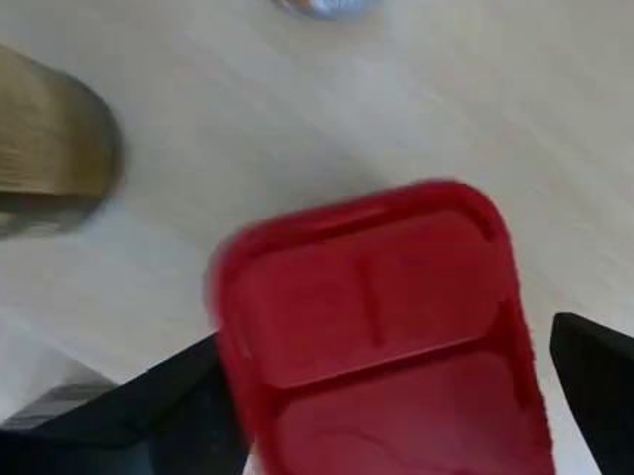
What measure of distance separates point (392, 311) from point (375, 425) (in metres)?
0.02

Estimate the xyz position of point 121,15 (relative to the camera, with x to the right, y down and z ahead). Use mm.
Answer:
(-58, -66, 151)

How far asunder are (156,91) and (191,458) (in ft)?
0.38

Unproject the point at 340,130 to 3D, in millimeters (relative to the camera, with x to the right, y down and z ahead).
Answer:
(8, -34, 150)

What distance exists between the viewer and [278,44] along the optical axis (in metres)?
0.15

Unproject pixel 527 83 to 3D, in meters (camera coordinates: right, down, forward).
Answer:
(0.068, -0.050, 0.147)

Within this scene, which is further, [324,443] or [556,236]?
[556,236]

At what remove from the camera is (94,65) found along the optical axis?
152 mm

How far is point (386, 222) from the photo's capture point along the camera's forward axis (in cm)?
7.0

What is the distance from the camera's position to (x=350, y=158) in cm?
15.1

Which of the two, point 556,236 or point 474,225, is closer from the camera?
point 474,225

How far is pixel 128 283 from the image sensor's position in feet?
0.51

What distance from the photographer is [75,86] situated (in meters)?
0.14

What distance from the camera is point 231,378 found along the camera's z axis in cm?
7.3

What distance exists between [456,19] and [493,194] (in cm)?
5.6

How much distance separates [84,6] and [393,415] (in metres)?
0.15

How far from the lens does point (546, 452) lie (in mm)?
72

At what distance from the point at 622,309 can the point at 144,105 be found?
0.17 metres

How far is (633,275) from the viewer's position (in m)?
0.15

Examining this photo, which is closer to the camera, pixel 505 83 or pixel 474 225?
pixel 474 225

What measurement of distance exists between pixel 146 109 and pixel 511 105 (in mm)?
114
